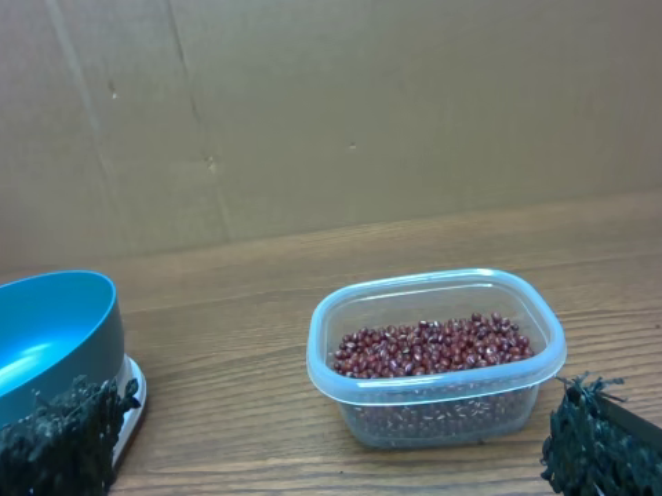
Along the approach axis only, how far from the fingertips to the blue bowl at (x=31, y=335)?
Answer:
23.5 centimetres
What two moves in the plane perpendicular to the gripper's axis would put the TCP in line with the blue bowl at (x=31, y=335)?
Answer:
left by 26.3 centimetres, then down by 15.3 centimetres
